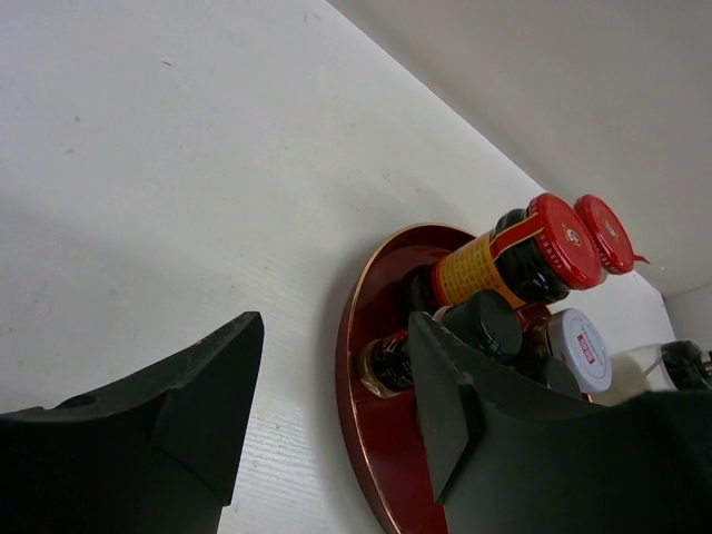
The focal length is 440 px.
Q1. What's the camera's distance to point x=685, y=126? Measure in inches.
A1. 22.2

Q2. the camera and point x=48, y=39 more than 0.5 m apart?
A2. No

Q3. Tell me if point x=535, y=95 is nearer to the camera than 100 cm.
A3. Yes

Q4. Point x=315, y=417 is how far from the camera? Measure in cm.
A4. 26.6

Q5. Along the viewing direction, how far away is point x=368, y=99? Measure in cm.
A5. 45.8

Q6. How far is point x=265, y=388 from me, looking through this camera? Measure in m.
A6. 0.254

